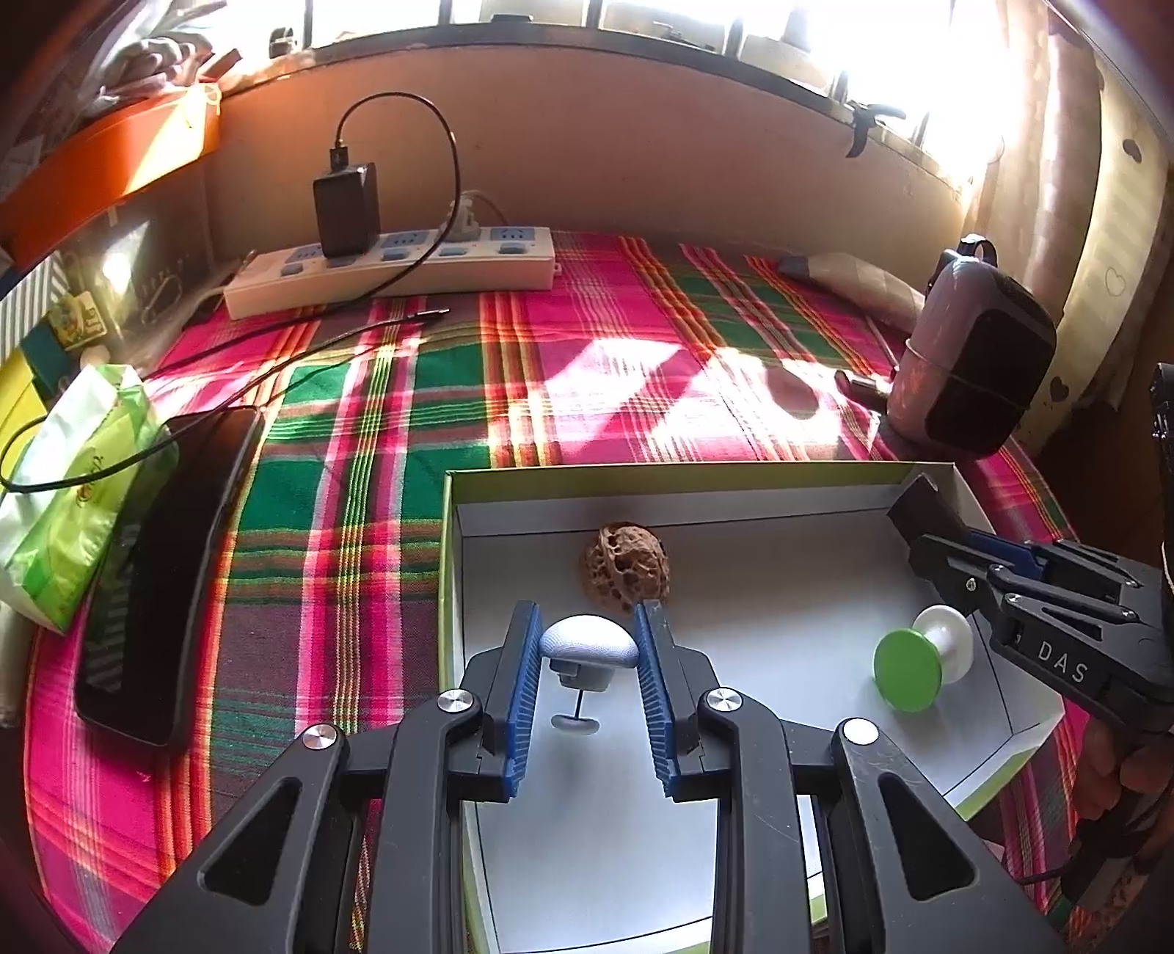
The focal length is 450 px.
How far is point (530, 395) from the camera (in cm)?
21.1
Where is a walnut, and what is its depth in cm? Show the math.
Pixel: (625, 564)
Opposite edges: (582, 574), (667, 561)
Span in pixels = sqrt((667 - 582)^2 + (574 - 561)^2) = 86 px
True span ≈ 2.6 cm
Distance from the camera = focal length * true span / span in pixels = 450 * 2.6 / 86 = 13.6 cm
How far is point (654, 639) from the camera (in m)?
0.097
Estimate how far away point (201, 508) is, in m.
0.136
